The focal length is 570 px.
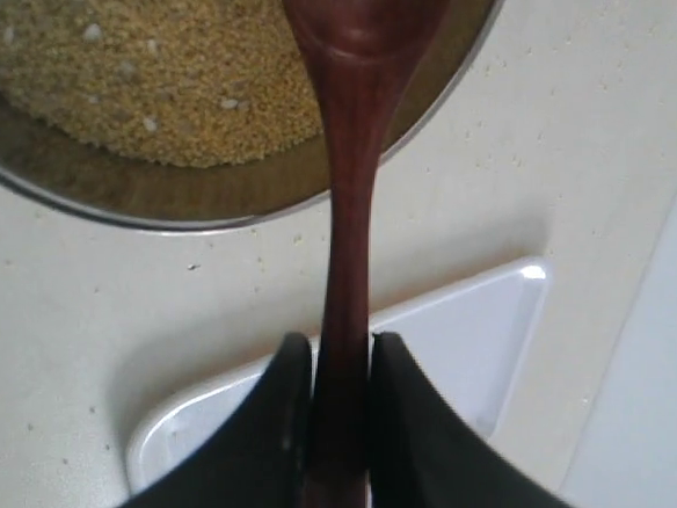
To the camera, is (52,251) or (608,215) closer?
(52,251)

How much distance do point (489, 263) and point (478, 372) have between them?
10.1 cm

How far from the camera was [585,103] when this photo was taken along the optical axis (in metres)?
0.299

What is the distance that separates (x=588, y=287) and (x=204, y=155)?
0.358 meters

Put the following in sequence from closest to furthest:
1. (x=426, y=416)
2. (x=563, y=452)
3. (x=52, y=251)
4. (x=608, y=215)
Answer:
1. (x=426, y=416)
2. (x=52, y=251)
3. (x=608, y=215)
4. (x=563, y=452)

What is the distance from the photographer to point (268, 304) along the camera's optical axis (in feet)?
0.841

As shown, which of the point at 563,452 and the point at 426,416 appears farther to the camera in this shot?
the point at 563,452

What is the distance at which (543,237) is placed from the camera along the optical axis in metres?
0.351

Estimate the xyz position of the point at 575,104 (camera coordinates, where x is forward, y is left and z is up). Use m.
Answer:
(0.294, -0.123, 0.077)

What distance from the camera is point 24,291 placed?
0.629ft

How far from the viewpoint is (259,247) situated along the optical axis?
0.234 m

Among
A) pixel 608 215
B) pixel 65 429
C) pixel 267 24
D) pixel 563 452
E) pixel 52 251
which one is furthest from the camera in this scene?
pixel 563 452

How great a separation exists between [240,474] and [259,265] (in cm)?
17.2

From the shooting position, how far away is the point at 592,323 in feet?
1.536

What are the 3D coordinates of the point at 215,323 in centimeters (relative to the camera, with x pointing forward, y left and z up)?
(24.5, 5.2, -2.9)

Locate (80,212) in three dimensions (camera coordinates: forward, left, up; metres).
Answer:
(0.115, 0.052, 0.008)

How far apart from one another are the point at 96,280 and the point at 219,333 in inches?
2.45

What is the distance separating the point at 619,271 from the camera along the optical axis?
1.448 feet

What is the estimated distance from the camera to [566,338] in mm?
457

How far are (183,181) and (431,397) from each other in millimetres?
83

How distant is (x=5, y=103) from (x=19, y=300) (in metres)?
0.095

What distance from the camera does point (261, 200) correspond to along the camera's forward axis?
0.144 meters
